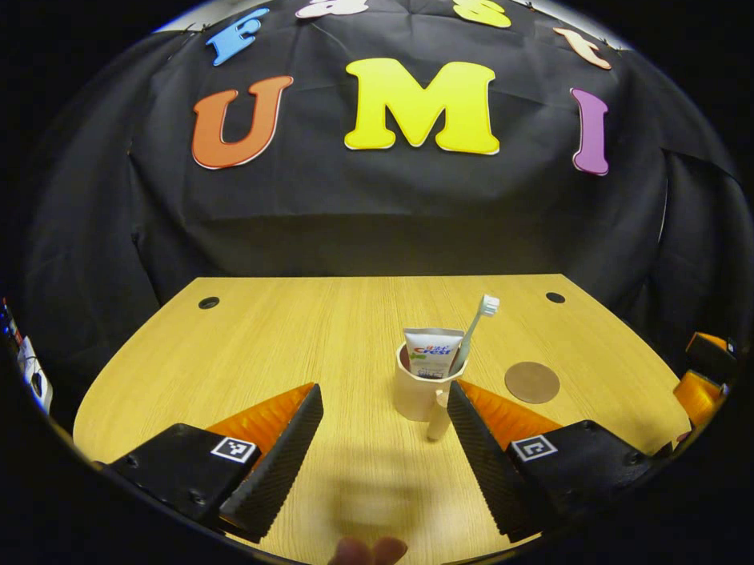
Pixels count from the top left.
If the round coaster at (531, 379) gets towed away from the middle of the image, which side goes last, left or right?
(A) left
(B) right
(A) left
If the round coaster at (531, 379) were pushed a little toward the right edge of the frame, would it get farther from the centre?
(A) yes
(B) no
(A) yes
